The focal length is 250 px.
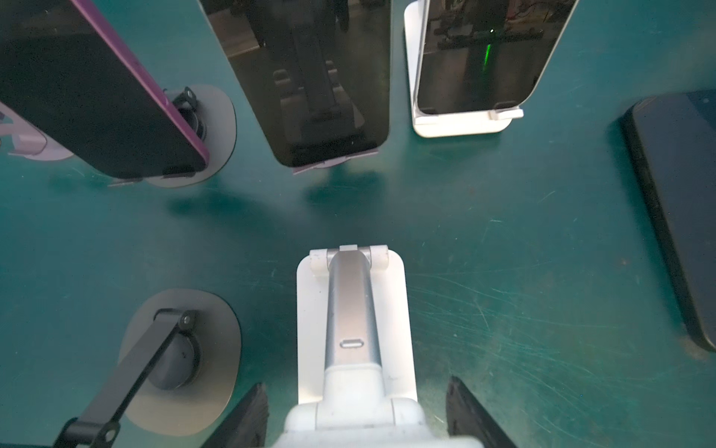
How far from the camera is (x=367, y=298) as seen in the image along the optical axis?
0.375 feet

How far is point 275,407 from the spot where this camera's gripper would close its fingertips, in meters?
0.079

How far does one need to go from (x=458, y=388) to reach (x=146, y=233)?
214mm

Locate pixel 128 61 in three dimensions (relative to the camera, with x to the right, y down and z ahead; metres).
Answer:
(-0.093, -0.073, 0.105)

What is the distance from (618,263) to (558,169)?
0.203ft

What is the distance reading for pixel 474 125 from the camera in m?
0.160

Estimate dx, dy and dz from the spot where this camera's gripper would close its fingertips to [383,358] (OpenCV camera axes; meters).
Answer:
(0.018, 0.006, 0.045)

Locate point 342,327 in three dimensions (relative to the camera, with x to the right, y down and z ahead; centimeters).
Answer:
(-0.4, 3.0, 10.2)

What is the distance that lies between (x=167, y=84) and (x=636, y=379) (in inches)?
14.48

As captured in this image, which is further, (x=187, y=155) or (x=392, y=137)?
(x=392, y=137)

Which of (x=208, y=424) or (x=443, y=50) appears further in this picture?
(x=208, y=424)

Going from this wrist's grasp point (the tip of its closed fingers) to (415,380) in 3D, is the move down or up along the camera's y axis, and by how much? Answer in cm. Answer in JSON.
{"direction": "down", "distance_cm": 1.9}

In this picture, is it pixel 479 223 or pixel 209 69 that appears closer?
pixel 479 223

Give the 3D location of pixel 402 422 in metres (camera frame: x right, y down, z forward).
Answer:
(0.014, 0.046, 0.072)

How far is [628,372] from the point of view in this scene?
0.136 meters

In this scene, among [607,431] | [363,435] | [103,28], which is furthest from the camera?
[607,431]

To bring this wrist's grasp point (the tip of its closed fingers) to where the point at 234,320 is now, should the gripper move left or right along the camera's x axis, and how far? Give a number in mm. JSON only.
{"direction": "left", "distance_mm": 75}

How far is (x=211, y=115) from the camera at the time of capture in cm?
19.6

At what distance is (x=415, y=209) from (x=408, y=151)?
0.133 ft

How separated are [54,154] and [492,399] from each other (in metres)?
0.354

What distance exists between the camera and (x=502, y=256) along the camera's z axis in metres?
0.155

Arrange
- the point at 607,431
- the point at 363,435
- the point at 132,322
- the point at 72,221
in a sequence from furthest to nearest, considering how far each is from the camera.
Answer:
the point at 72,221
the point at 132,322
the point at 607,431
the point at 363,435

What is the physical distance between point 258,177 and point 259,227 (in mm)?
36

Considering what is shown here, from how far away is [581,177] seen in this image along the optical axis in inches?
6.31

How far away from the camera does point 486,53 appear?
4.79 inches

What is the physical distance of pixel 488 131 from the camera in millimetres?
166

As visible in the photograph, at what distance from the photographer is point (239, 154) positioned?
7.36 inches
